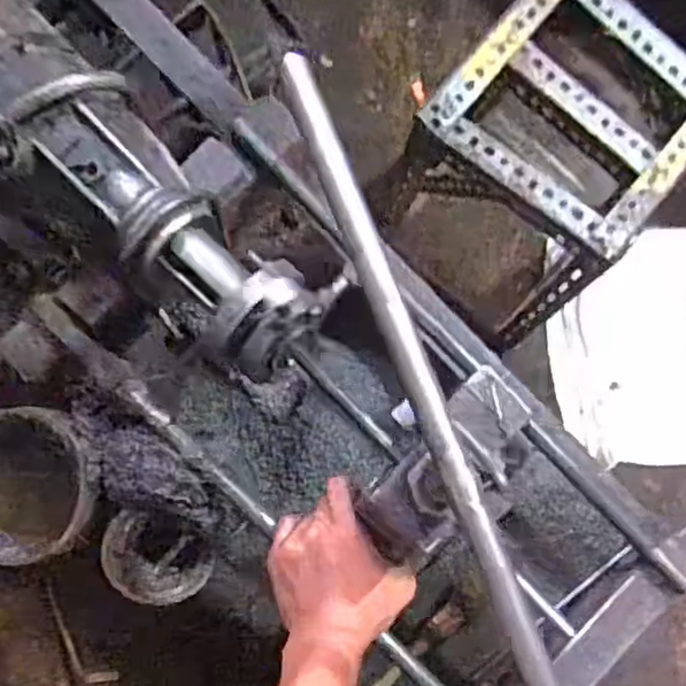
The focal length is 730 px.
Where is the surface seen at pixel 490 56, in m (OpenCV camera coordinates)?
(0.159, -0.282, 0.812)

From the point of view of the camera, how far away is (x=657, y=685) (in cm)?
118.7

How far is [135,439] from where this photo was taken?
58.2 centimetres

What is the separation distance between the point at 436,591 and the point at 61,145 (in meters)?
0.432

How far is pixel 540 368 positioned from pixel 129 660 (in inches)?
35.29

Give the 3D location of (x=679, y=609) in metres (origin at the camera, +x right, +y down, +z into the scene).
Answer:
(0.613, 0.485, 1.187)

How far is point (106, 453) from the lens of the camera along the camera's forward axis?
588mm

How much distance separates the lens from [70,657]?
1186mm

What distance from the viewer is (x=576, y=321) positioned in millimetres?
1287

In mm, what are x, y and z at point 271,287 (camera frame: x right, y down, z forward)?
(-42, -29, 494)

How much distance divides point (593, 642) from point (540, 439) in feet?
0.562

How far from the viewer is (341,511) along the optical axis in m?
0.518

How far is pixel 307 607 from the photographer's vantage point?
1.616ft

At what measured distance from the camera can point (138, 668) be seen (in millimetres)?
1216

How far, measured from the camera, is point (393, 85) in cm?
146.7
